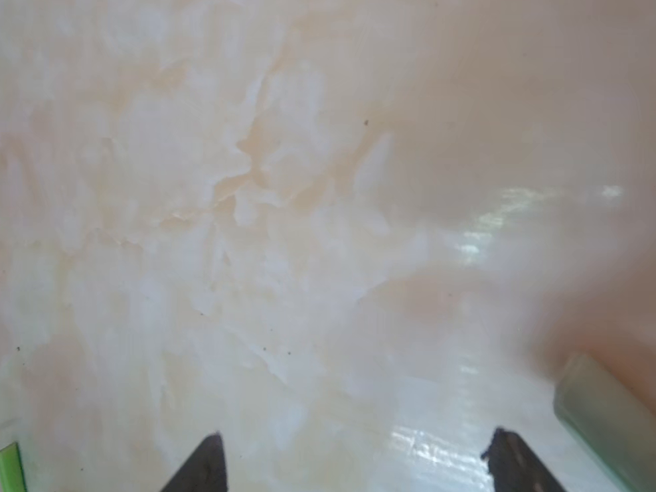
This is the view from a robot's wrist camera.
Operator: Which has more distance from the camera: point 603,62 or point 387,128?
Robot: point 387,128
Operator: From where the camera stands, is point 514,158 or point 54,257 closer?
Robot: point 514,158
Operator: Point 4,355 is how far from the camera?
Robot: 34.5cm
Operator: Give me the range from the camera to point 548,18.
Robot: 9.0cm
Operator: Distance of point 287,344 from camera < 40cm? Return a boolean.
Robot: true
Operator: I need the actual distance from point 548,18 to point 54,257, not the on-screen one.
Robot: 27.3cm
